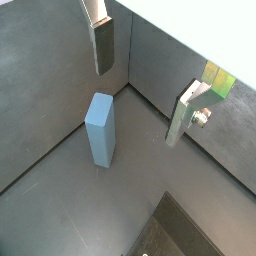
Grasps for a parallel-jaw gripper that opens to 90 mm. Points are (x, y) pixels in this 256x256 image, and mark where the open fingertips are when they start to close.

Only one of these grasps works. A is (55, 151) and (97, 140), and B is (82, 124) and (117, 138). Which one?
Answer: B

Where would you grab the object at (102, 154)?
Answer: [[83, 134], [118, 115]]

